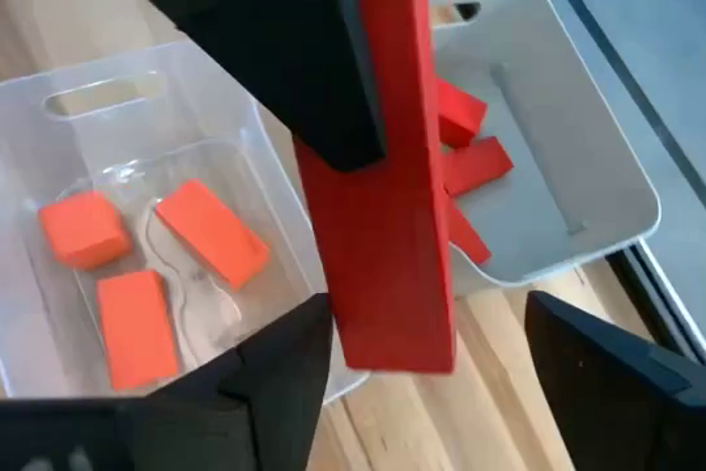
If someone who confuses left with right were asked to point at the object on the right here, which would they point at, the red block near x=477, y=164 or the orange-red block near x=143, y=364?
The orange-red block
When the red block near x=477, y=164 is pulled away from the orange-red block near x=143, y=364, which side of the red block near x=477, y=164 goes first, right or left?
Right
